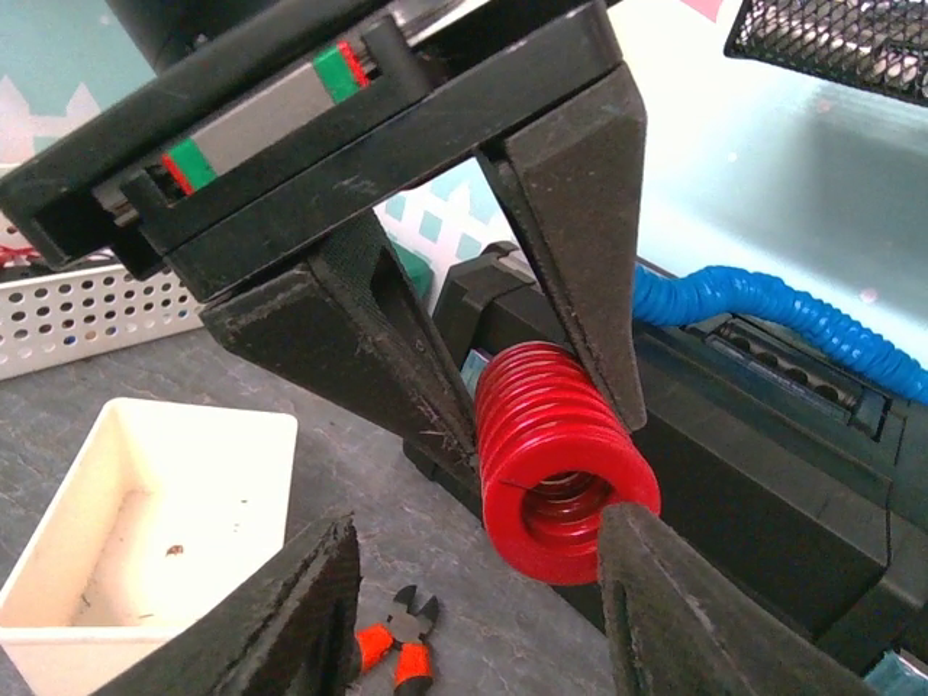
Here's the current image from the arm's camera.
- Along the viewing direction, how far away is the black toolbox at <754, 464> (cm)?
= 26.5
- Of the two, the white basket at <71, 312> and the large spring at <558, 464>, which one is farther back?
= white basket
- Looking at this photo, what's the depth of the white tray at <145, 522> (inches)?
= 13.5
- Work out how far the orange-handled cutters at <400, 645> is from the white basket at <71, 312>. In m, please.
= 0.332
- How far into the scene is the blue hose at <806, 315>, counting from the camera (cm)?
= 36.5
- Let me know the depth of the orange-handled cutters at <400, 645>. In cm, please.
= 31.2
